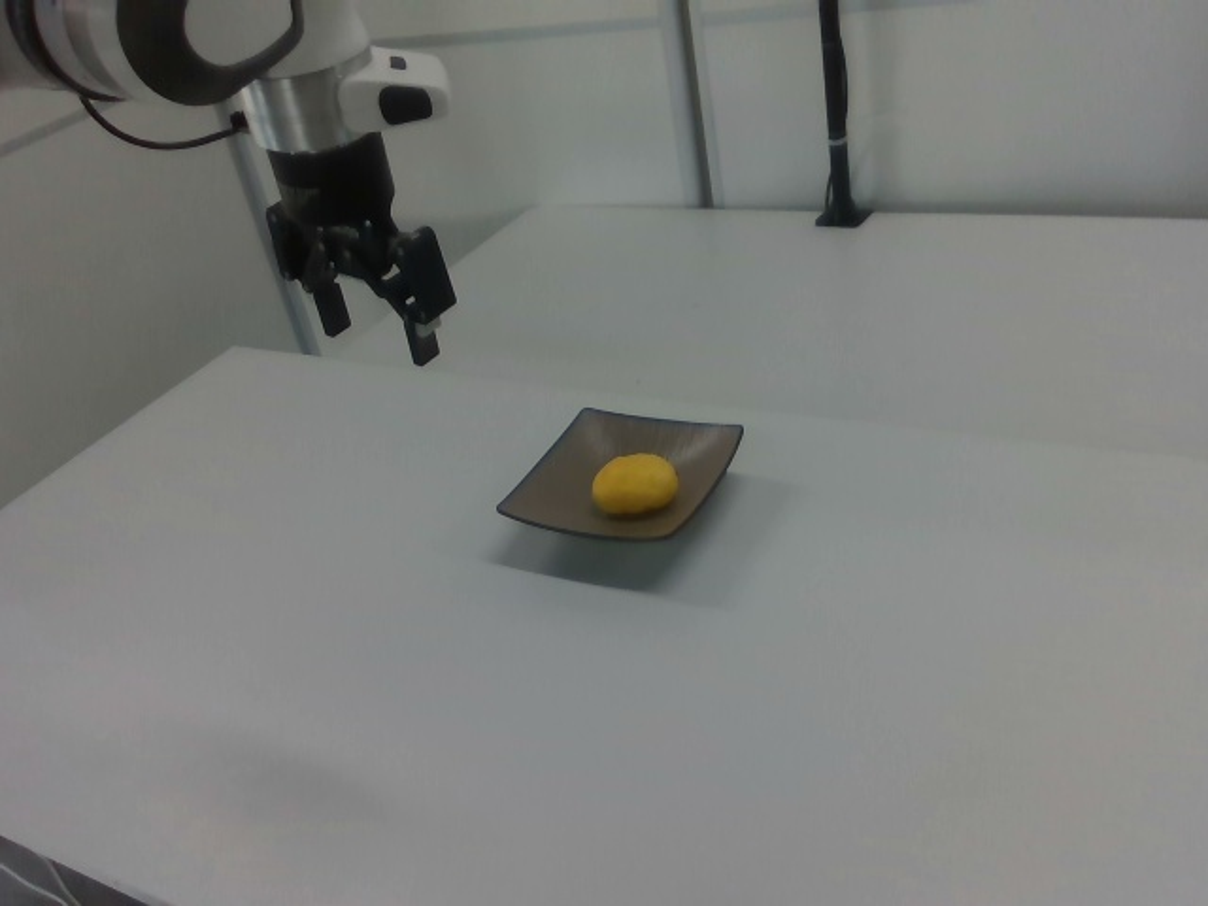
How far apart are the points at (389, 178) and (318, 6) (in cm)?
12.7
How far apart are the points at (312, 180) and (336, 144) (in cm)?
2.8
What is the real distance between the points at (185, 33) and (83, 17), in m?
0.056
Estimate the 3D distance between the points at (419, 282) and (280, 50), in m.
0.174
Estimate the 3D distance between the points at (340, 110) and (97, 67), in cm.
14.4
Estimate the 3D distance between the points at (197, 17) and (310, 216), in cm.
17.2
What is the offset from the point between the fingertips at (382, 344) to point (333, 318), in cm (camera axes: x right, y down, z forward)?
-3.9, -2.1, 1.2
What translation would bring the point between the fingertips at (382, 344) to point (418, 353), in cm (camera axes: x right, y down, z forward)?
3.3, 1.0, -3.8
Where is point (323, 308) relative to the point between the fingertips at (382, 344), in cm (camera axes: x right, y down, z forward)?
-4.4, -2.7, 0.1
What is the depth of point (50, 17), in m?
0.616
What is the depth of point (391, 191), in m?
0.776
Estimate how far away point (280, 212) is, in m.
0.819
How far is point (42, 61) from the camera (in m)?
0.644
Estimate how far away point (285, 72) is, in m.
0.687
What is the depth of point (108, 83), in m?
0.630
